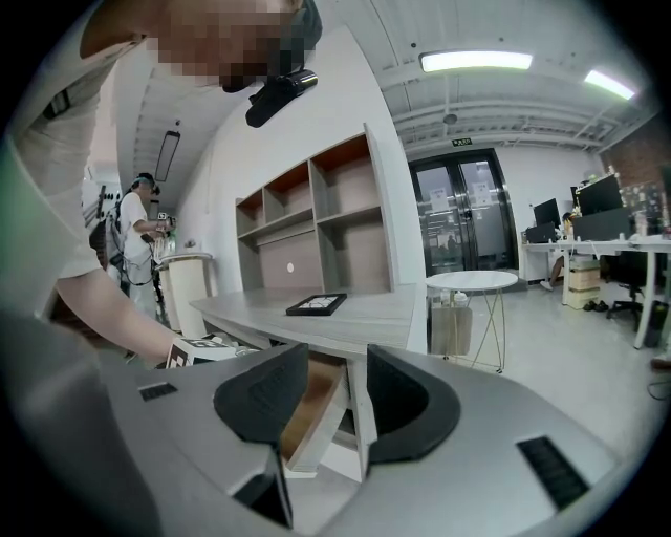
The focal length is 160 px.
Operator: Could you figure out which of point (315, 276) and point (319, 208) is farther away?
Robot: point (315, 276)
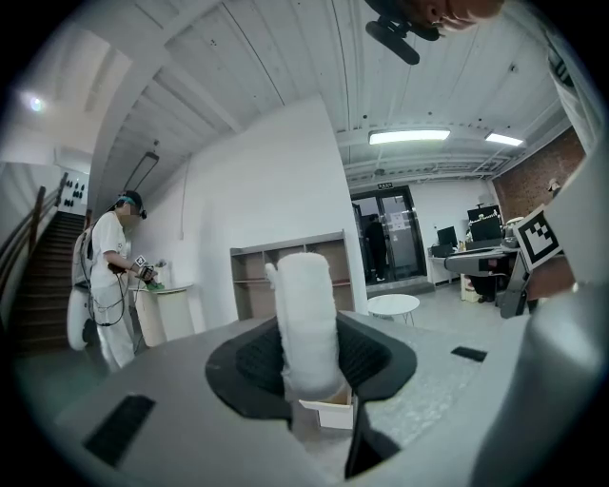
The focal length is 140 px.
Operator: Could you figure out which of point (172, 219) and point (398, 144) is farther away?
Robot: point (398, 144)
